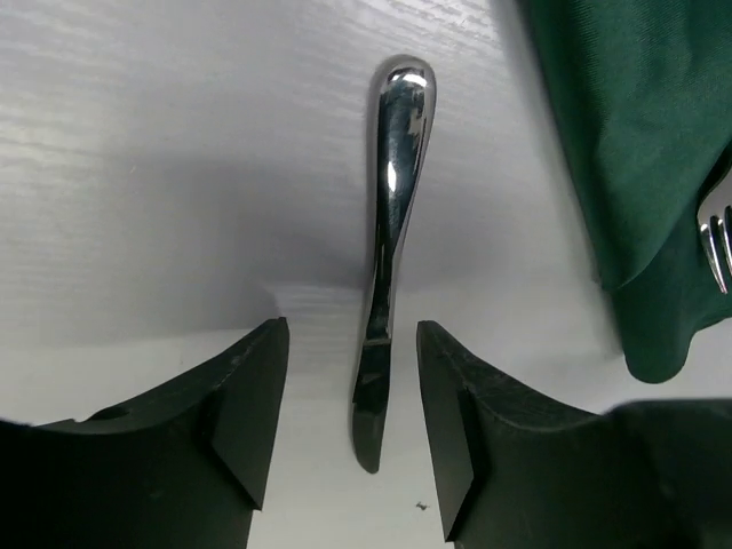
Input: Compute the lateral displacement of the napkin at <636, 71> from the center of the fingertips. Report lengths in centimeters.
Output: right: 7.8 cm
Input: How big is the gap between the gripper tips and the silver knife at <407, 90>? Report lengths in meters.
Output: 0.075 m
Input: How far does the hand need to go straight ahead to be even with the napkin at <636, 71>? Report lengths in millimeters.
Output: 37 mm
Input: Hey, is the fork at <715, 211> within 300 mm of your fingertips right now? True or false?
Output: true
